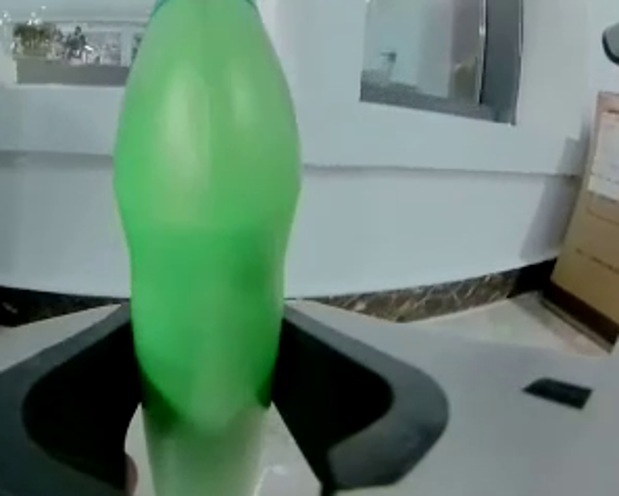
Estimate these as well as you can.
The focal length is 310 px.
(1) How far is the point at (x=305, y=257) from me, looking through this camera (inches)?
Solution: Roughly 22.0 inches.
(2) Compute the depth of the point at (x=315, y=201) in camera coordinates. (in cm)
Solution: Roughly 51.6 centimetres.
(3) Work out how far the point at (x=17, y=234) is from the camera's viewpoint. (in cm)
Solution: Roughly 35.1 centimetres.
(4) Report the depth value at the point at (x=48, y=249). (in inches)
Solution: Roughly 15.1 inches.
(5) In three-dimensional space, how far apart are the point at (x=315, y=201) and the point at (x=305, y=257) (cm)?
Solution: Roughly 10.1 centimetres.
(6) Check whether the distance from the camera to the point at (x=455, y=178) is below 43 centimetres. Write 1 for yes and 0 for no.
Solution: 0
